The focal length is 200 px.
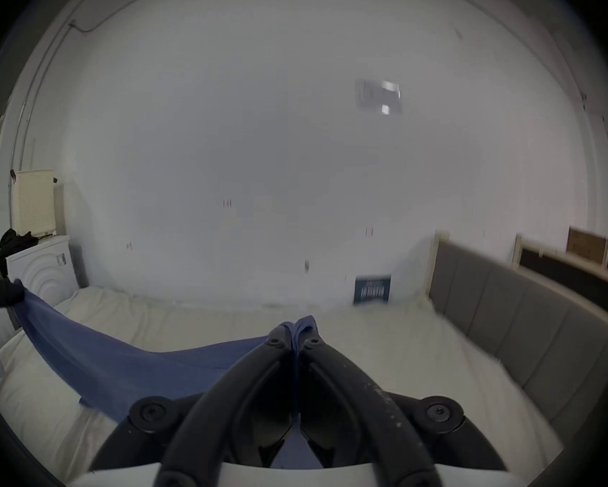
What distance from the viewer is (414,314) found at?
0.738m

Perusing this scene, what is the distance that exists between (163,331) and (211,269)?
0.363m

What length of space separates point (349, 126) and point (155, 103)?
978mm

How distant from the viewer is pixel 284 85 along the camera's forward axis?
70.3 cm

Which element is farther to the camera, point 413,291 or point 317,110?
point 413,291

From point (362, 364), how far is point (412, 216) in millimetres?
665

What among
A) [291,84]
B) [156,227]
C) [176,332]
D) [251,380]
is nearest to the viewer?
[251,380]

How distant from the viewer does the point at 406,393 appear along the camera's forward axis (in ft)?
1.226

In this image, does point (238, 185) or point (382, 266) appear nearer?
point (238, 185)

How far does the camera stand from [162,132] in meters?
0.722

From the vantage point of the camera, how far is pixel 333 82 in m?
0.703

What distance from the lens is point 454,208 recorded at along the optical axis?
832 millimetres

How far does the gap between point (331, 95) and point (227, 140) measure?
0.490 meters

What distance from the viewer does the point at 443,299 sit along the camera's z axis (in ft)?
2.250

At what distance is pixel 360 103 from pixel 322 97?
168 millimetres

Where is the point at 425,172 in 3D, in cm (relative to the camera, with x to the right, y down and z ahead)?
(56.4, -32.4, 79.6)

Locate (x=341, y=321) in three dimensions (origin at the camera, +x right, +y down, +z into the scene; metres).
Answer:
(0.149, 0.306, 0.751)

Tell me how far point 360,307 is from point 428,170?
0.713 m

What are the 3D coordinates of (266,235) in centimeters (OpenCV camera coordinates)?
(-15.8, -3.5, 84.7)

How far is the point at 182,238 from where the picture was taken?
2.758 ft

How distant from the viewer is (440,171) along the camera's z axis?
79.3cm

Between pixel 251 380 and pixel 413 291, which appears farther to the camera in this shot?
pixel 413 291

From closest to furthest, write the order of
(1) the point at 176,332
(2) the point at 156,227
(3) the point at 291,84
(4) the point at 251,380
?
(4) the point at 251,380, (1) the point at 176,332, (3) the point at 291,84, (2) the point at 156,227
